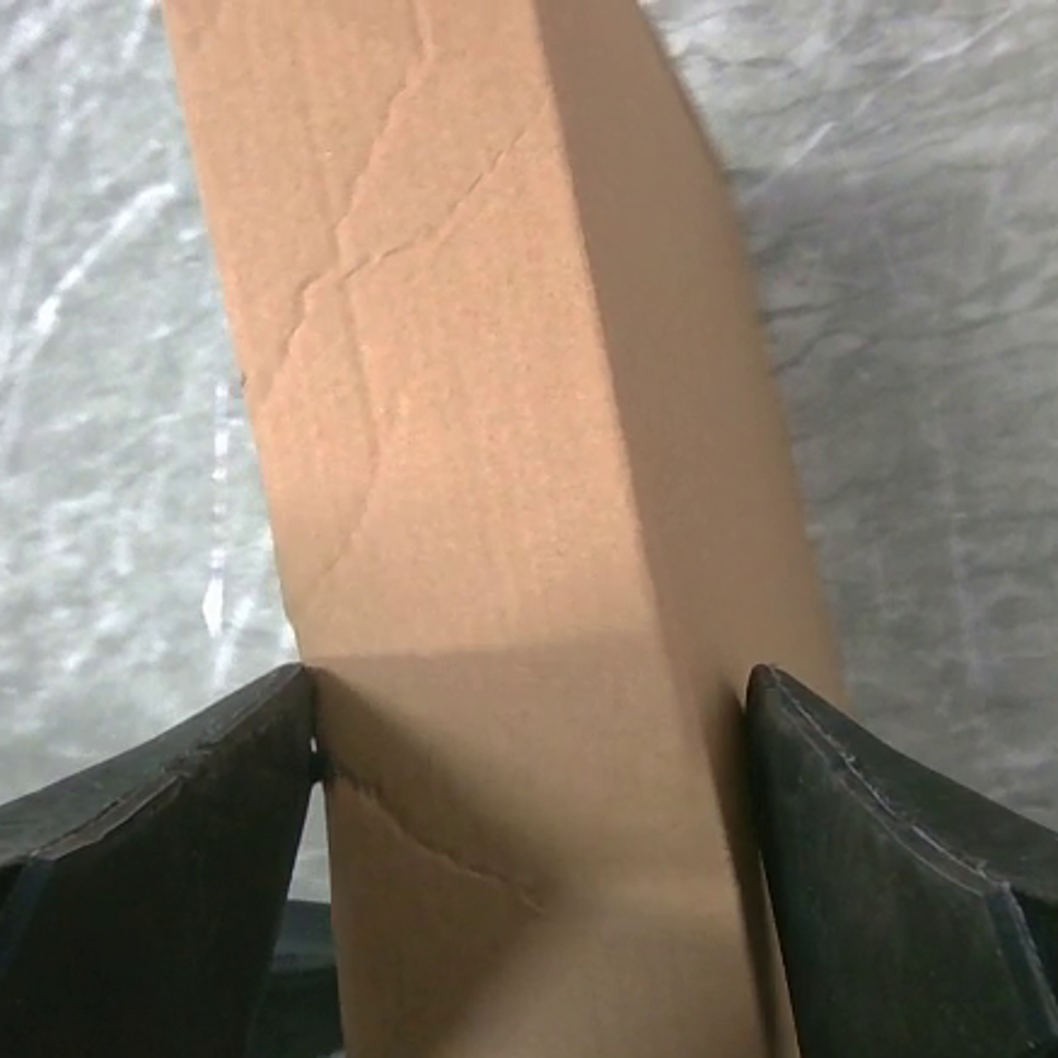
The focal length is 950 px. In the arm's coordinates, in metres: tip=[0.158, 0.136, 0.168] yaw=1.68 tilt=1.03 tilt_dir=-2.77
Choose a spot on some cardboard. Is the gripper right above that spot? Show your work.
Cardboard: at (530, 481)
Where the gripper would land: (527, 692)
Gap right in the image ~ 0.008 m
Gap up in the image ~ 0.030 m
Image right, in the arm's axes = (cos(yaw), sin(yaw)) = (cos(1.68), sin(1.68)) = (-0.109, 0.994)
Image up, in the arm's axes = (-sin(yaw), cos(yaw)) = (-0.994, -0.109)
Move = gap right * image right + gap up * image up = 0.008 * (-0.109, 0.994) + 0.030 * (-0.994, -0.109) = (-0.031, 0.005) m
Goal = tip + move = (0.158, 0.136) + (-0.031, 0.005) = (0.127, 0.141) m
Length of the move = sqrt((-0.031)**2 + 0.005**2) = 0.031 m
Lined up (within 0.02 m)? 0.031 >= 0.02, so no
